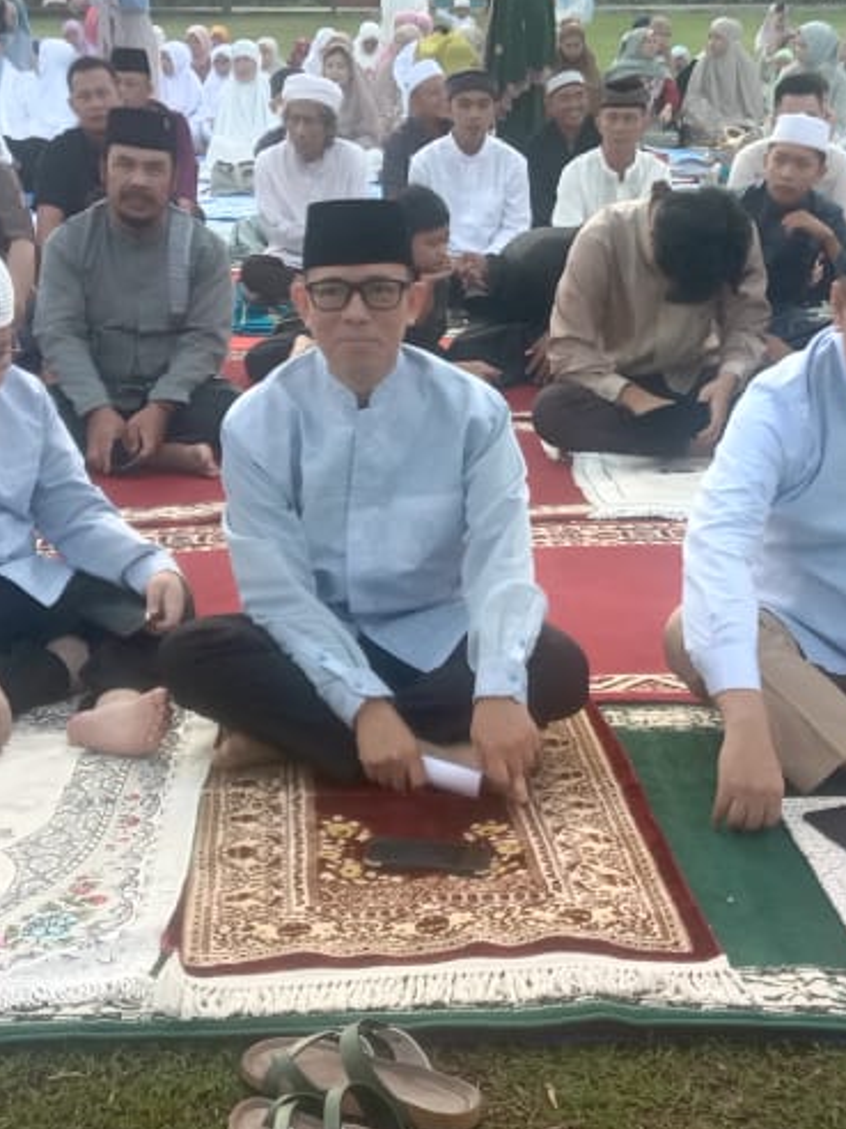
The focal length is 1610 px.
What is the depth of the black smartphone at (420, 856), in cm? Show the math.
Opposite edges: (363, 852), (492, 859)
Physical span parallel to the image plane: about 20.4 cm
Span in the image = sqrt((492 - 363)^2 + (859 - 852)^2) = 129 px
Distance from the camera = focal length * physical span / span in the image = 1610 * 20.4 / 129 = 254.6 cm
